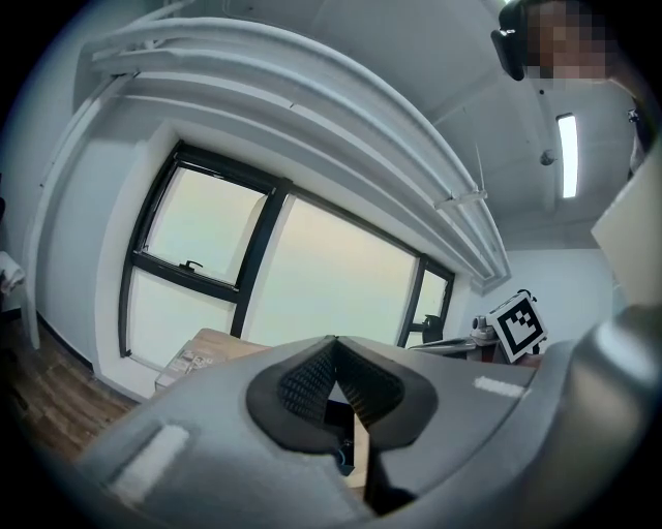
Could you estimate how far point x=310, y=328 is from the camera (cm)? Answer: 123 cm
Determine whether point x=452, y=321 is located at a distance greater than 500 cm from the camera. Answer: no
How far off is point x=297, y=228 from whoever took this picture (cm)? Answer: 118 cm
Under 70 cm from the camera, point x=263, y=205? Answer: no
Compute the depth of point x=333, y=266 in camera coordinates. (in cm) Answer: 131 cm
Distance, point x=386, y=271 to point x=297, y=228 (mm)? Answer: 978 mm
